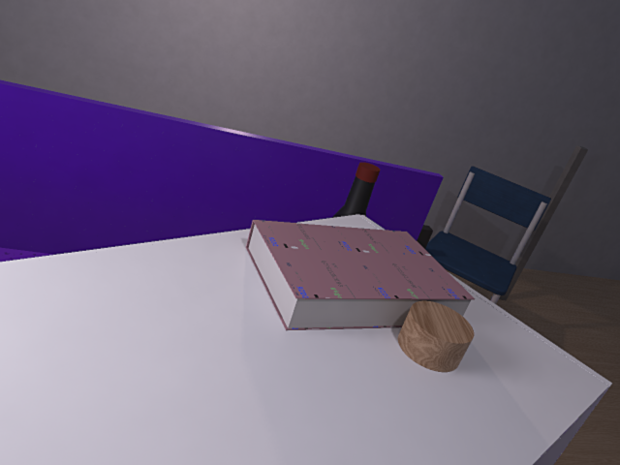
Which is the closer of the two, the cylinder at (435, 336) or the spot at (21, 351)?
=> The spot at (21, 351)
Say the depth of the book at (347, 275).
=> 421 millimeters
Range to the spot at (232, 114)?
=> 2718 millimeters
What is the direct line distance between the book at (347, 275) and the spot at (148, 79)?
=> 2404 millimeters
